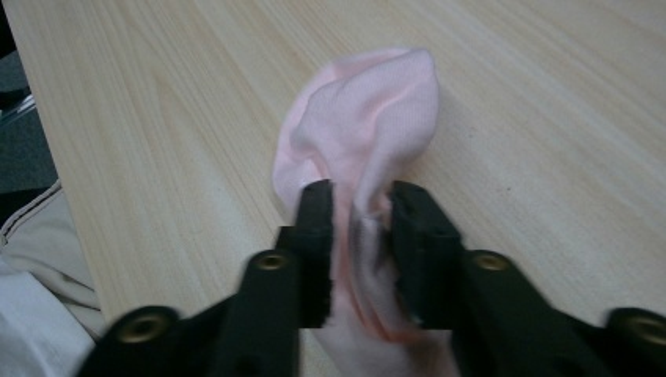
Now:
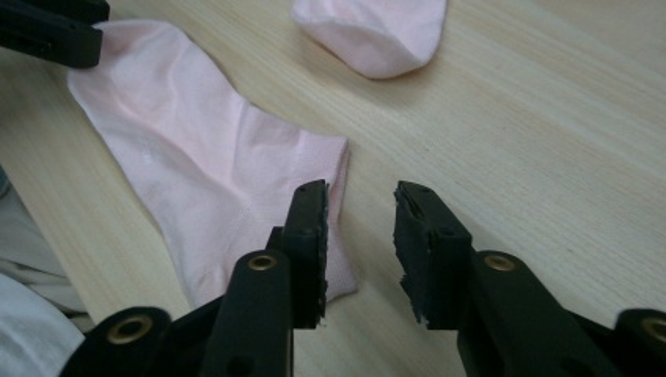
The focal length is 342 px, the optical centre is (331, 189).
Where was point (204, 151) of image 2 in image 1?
hidden
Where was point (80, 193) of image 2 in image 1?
[146, 258]
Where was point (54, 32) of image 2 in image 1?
moved
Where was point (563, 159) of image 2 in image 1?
out of view
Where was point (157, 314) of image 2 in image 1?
on the gripper
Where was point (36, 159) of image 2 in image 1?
[103, 197]
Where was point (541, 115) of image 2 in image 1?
out of view
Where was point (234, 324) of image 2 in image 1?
on the gripper
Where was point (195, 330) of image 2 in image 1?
on the gripper
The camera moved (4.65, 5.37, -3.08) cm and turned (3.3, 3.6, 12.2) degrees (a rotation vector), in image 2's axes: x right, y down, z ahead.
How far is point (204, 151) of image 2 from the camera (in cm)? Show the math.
In image 1: hidden, so can't triangulate
Estimated depth ≈ 16.3 cm
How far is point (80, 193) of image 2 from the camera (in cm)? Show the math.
In image 1: (146, 258)
Lens distortion: small
Without the rotation = (146, 258) rotated by (-3.3, -3.6, -12.2) degrees = (136, 324)
Disparity in y = 324 − 193 = 131 px
Pixels from centre = 324 − 189 = 135 px
Depth = (focal length × move down − pixels from centre × move ahead) / disparity = (342 × 5.37 − 135 × (-3.08)) / 131 = (1836.54 − (-415.8)) / 131 = 2252.34 / 131 = 17.2 cm
